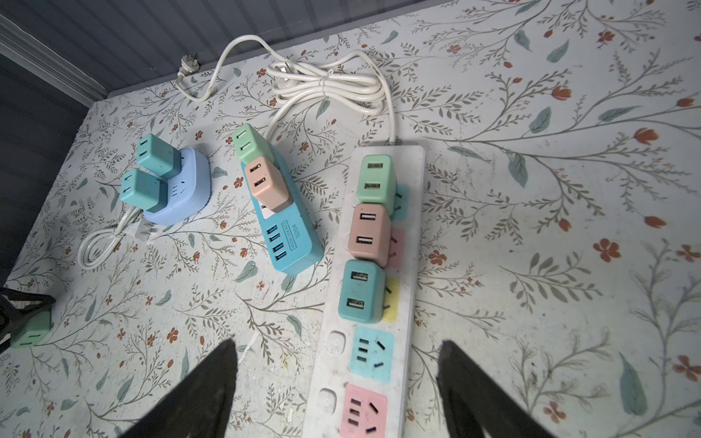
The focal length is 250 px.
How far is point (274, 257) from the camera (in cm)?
26.0
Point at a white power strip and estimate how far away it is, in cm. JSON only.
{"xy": [379, 379], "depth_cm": 19.4}
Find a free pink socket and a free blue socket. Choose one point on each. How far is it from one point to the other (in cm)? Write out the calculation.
Free pink socket: at (362, 411), depth ~ 19.1 cm
Free blue socket: at (371, 354), depth ~ 20.2 cm
Difference in the image plane ~ 3.7 cm
Depth difference = 20.2 - 19.1 = 1.1 cm
Distance = sqrt(difference in the image plane**2 + depth difference**2) = sqrt(3.7**2 + 1.1**2) = 3.9 cm
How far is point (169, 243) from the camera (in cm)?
36.0
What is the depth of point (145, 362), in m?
0.307
